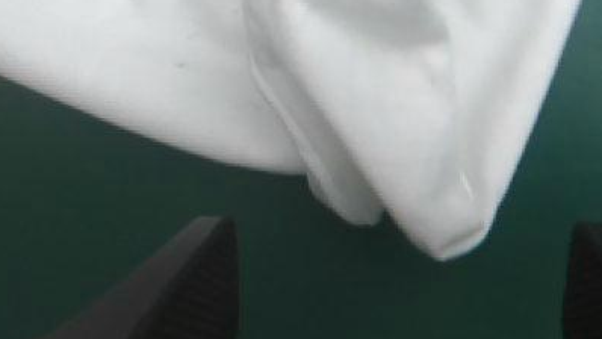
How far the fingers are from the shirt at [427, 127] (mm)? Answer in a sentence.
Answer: Measured at the fingertips, my distance to the shirt at [427, 127] is 35 millimeters.
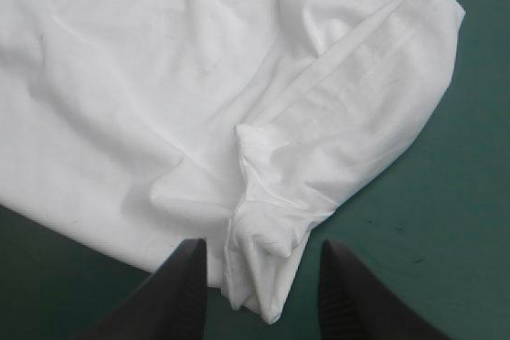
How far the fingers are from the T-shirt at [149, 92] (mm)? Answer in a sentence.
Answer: Measured at the fingertips, my distance to the T-shirt at [149, 92] is 262 millimeters.
